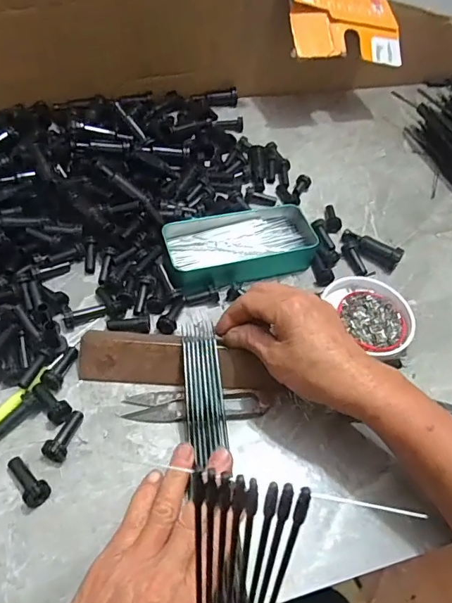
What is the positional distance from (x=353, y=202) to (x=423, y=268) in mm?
123

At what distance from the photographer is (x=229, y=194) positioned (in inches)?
20.82

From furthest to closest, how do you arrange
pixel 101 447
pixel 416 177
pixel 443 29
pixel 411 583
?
pixel 411 583 → pixel 443 29 → pixel 416 177 → pixel 101 447

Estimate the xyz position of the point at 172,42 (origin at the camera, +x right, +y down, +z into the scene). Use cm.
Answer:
(-7.0, -33.9, 58.0)

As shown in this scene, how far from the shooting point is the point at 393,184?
58.3 centimetres

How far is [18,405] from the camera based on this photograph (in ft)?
1.16

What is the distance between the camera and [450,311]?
46.7 cm

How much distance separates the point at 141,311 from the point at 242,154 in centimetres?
26.8

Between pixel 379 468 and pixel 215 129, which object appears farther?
pixel 215 129

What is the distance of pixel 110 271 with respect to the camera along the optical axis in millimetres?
443

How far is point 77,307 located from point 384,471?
30.1 centimetres

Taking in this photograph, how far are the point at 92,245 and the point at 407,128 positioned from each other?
0.50m

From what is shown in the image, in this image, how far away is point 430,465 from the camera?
29.8 cm

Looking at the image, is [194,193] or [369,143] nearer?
[194,193]

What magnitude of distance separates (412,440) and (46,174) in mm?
420

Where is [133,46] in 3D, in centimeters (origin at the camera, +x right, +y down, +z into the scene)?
(-12.1, -33.2, 57.6)

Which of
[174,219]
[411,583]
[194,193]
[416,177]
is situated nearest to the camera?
[174,219]

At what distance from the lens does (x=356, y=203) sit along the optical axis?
0.56m

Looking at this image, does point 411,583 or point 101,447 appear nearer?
point 101,447

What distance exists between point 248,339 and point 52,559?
0.668ft

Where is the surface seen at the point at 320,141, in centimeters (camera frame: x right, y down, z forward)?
(13.3, -22.4, 63.1)

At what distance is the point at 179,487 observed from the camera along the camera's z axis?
1.044ft

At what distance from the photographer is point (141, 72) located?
605 mm
